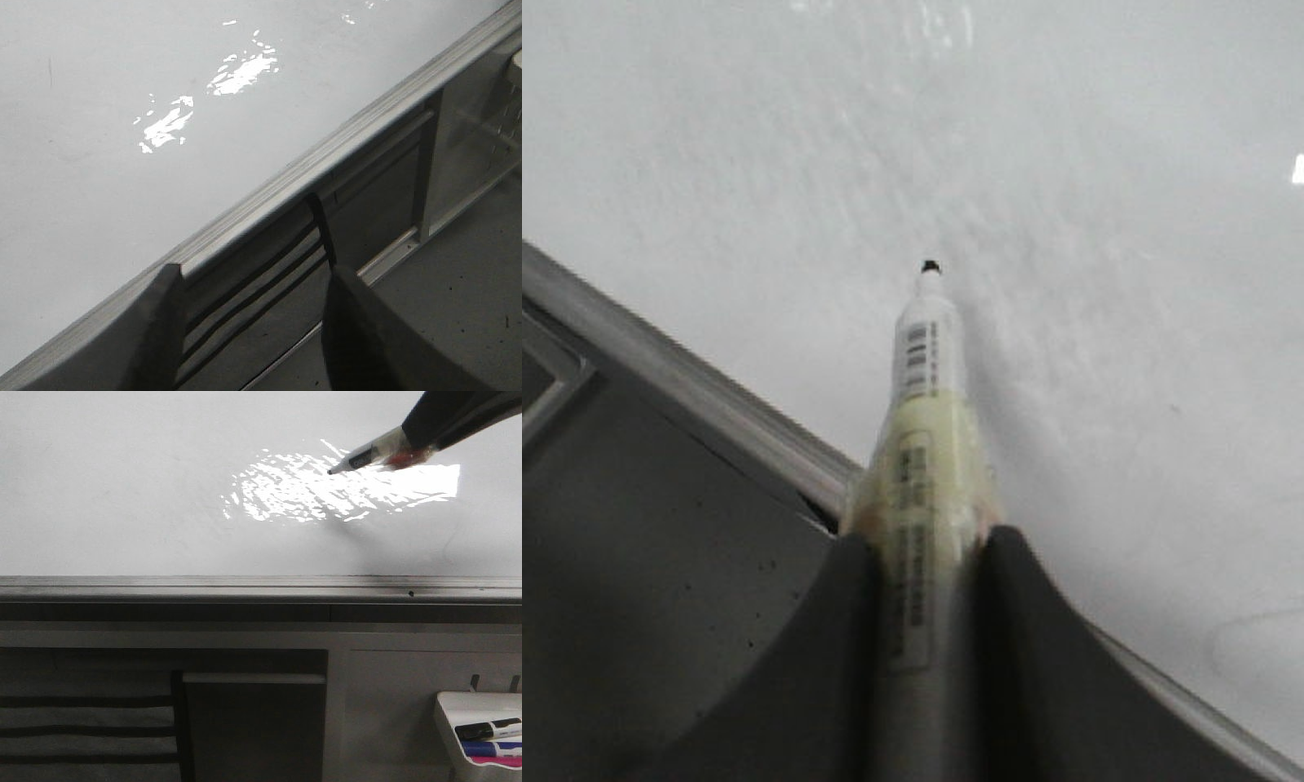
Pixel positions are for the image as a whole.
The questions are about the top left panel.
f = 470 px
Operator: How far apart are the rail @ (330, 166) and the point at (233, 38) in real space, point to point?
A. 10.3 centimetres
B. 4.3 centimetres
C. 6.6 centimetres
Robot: A. 10.3 centimetres
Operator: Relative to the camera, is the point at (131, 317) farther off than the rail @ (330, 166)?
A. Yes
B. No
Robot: B. No
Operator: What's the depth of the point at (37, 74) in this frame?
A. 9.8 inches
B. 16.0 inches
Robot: A. 9.8 inches
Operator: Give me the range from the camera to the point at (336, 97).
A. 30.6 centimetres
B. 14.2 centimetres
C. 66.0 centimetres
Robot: A. 30.6 centimetres
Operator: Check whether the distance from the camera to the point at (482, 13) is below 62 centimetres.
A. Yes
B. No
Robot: A. Yes
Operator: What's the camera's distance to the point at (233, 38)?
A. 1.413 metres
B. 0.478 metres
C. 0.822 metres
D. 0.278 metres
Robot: D. 0.278 metres
